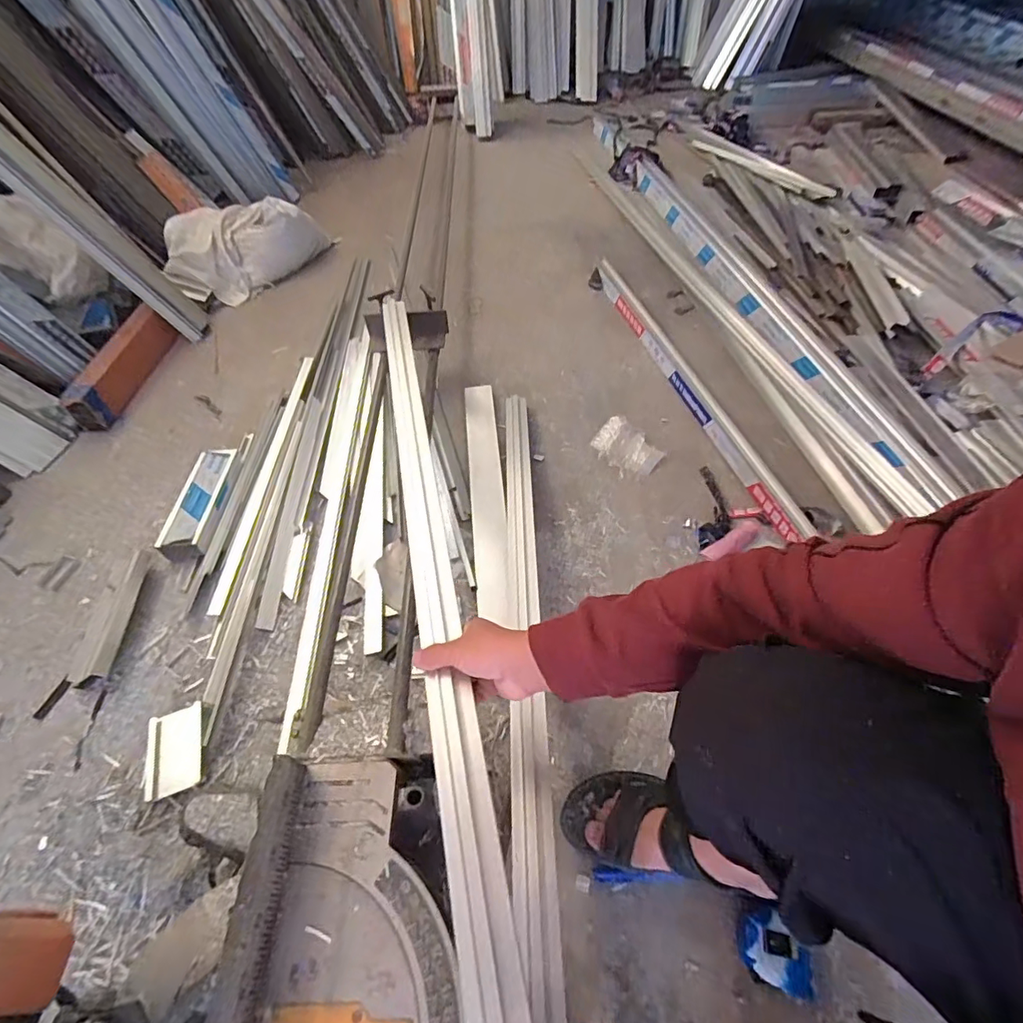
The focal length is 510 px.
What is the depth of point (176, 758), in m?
0.72
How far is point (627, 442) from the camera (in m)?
1.04
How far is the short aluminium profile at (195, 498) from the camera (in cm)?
97.6
